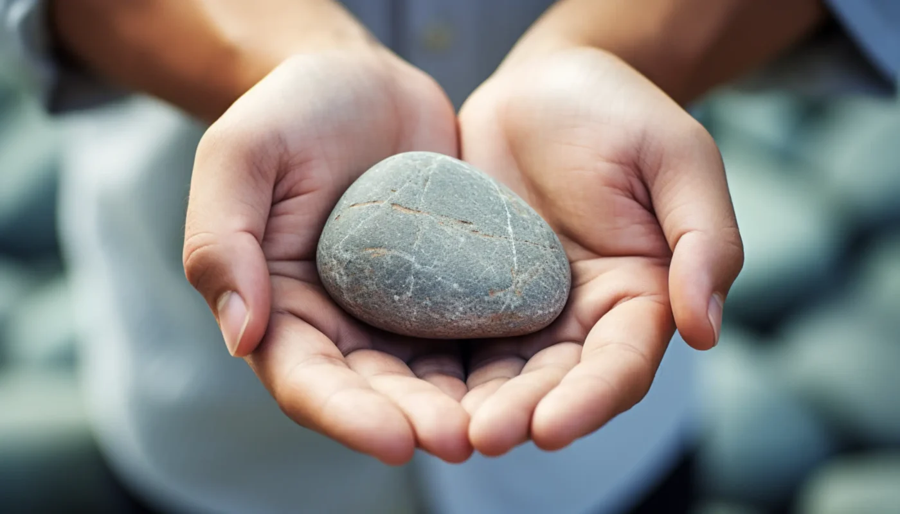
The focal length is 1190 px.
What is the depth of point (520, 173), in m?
0.486
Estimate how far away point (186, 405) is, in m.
0.533
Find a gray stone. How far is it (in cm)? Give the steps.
Pixel: (441, 253)
Opposite edges: (326, 224), (569, 284)
Span in pixels = sqrt((569 - 326)**2 + (284 - 224)**2) = 250 px
True span ~ 9.0 cm
Distance = focal length * true span / span in pixels = 1190 * 9.0 / 250 = 42.8 cm
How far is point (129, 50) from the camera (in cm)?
50.6
